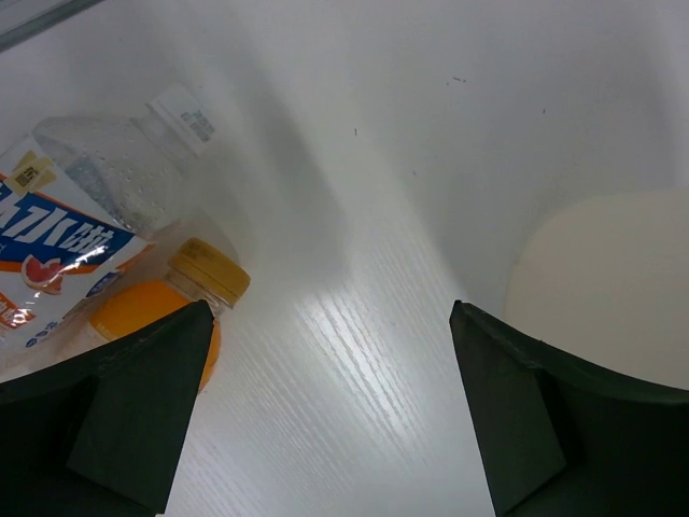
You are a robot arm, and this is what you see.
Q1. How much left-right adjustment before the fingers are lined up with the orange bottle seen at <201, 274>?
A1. 6cm left or so.

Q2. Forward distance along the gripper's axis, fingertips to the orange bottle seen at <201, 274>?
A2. Estimated 4cm.

